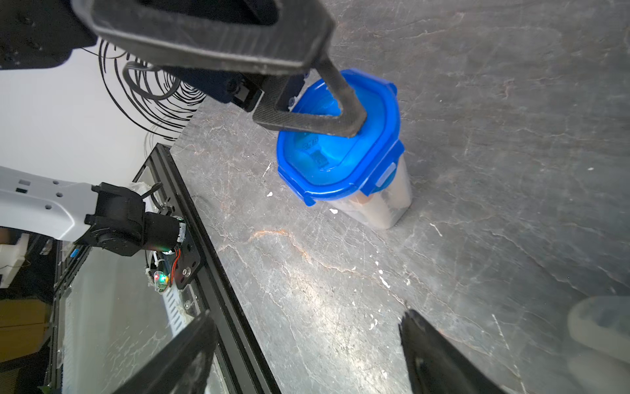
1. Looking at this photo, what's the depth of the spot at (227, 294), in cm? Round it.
34
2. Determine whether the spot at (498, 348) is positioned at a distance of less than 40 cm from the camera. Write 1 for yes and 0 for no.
1
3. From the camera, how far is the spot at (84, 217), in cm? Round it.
30
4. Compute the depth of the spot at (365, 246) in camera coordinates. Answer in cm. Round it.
26
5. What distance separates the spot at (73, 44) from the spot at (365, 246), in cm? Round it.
28
